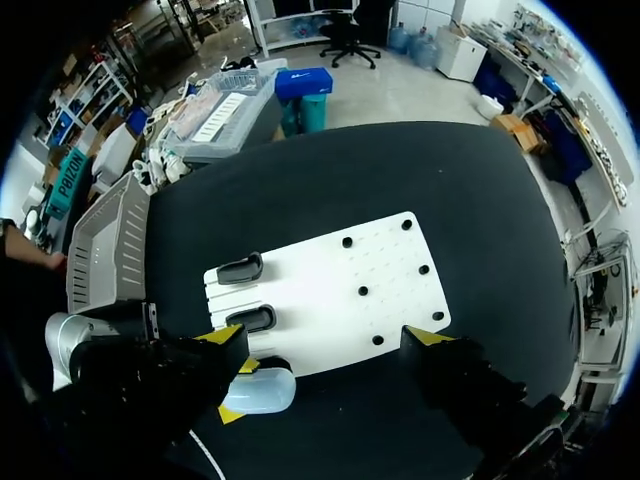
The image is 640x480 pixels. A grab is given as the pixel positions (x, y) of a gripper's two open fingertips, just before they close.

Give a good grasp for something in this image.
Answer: [[242, 255], [250, 291]]

